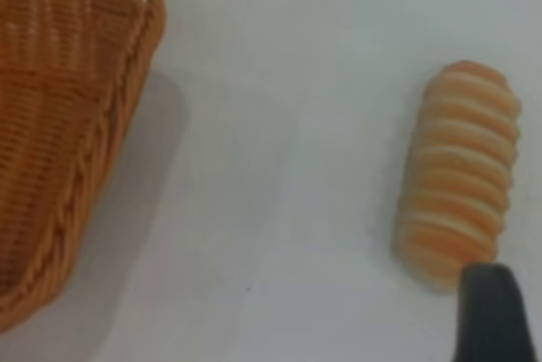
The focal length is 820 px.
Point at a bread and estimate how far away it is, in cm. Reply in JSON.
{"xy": [455, 201], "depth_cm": 44.4}
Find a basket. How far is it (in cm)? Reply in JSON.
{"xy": [45, 35], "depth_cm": 47.1}
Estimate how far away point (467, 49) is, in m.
0.557
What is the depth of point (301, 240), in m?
0.469
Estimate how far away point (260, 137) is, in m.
0.502
